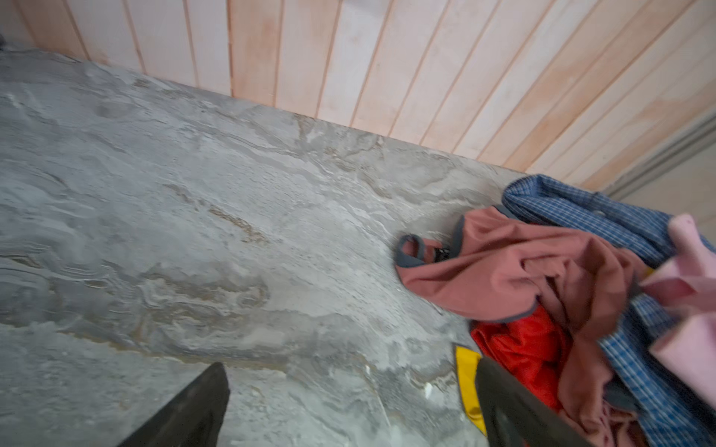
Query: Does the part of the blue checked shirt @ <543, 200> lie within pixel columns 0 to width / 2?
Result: no
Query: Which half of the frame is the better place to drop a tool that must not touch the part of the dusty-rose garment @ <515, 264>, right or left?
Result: left
